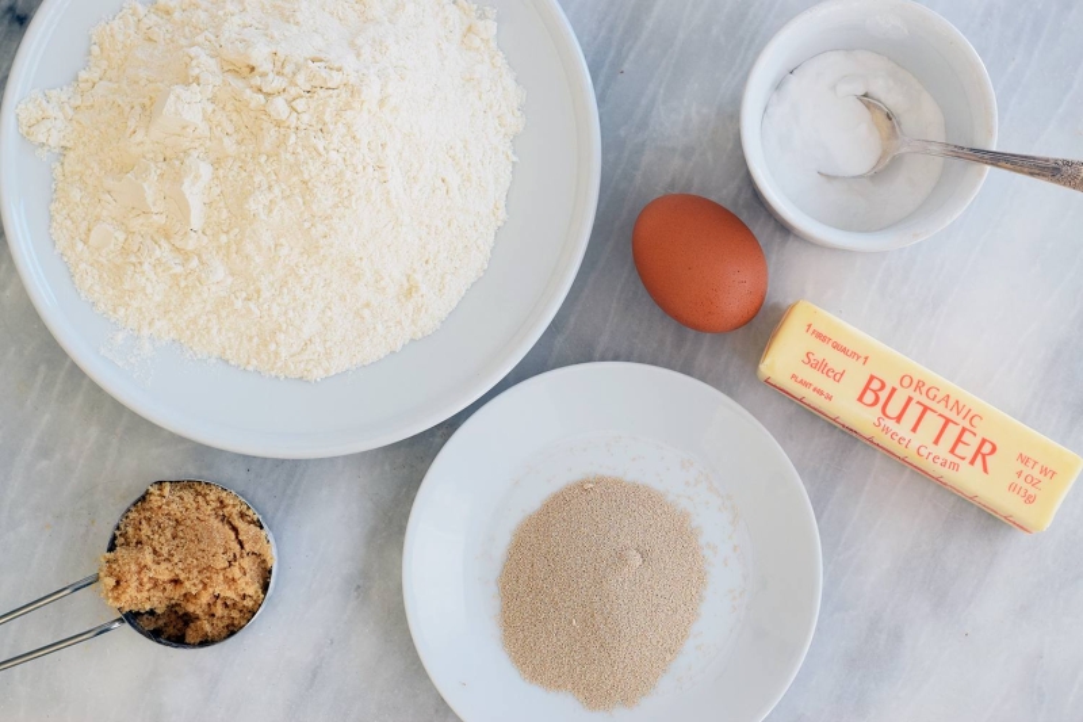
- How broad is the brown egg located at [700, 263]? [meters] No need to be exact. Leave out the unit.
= 0.04
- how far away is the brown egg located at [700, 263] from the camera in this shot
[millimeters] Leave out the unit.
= 372
